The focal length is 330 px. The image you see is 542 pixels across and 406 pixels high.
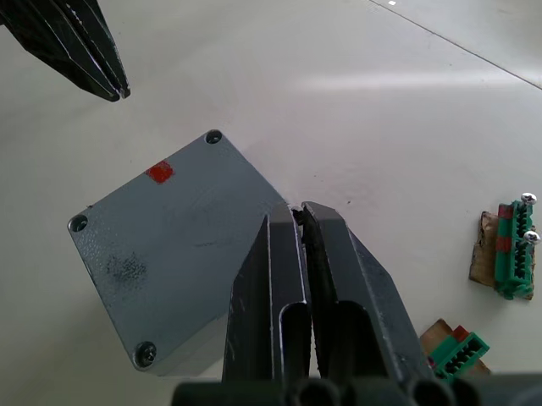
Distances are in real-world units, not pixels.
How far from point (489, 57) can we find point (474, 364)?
207mm

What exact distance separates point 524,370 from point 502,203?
0.262ft

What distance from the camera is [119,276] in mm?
120

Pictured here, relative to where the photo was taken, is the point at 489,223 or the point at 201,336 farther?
the point at 489,223

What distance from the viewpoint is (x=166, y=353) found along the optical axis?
10.4cm

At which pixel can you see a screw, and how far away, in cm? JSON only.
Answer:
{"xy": [146, 350], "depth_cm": 10.5}

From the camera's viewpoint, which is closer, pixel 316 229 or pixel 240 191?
pixel 316 229

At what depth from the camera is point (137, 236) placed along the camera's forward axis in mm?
127

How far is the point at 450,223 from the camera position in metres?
0.170

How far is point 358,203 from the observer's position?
183 mm

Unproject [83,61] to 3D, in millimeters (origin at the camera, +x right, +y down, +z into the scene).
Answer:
(-73, -54, 128)

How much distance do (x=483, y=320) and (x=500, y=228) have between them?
4.6 cm

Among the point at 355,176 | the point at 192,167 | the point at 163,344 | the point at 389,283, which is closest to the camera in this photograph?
the point at 389,283

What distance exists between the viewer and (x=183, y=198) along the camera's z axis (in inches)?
5.27

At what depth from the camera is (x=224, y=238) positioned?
12.3 centimetres

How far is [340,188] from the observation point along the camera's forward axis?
19.0cm

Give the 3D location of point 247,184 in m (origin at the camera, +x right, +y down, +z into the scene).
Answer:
(-0.010, -0.006, 0.135)

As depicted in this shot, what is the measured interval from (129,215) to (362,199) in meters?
0.120
